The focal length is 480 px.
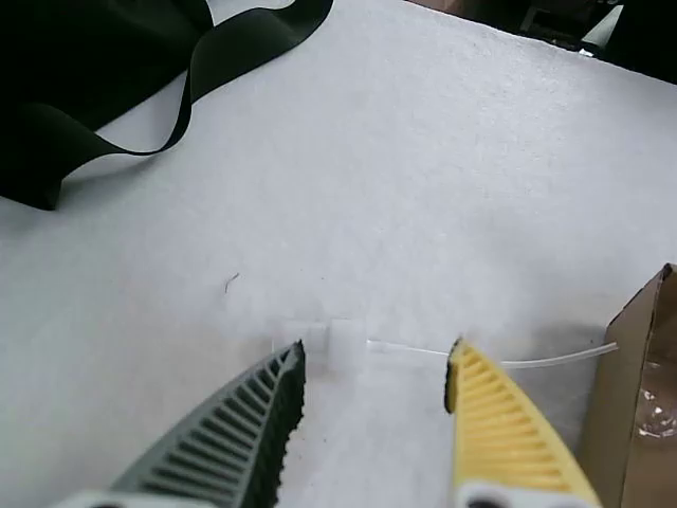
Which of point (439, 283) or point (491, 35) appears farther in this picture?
point (491, 35)

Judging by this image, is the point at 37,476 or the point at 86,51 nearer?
the point at 37,476

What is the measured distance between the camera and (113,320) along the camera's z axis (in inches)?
8.65

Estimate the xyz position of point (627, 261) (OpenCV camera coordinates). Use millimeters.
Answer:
(160, 7, 259)

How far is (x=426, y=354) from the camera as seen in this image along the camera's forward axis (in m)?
0.222

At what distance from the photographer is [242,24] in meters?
0.306

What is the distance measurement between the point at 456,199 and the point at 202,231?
5.50 inches

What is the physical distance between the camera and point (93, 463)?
19.0 cm

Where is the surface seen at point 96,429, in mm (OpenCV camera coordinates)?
(-96, 73, 196)

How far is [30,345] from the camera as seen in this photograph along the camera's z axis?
212 millimetres

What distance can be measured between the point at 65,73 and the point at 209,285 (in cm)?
16.8

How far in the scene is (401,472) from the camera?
0.196m

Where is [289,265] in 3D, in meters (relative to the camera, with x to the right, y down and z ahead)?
(-0.021, 0.008, 0.240)

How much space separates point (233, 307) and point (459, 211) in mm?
133

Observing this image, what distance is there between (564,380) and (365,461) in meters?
0.100

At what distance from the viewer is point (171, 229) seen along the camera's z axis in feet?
0.805

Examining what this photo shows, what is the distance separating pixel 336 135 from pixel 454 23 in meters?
0.144

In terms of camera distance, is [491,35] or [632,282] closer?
[632,282]

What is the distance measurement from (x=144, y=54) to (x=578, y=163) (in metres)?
0.275

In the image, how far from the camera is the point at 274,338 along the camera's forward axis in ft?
0.729

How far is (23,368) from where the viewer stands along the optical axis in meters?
0.206
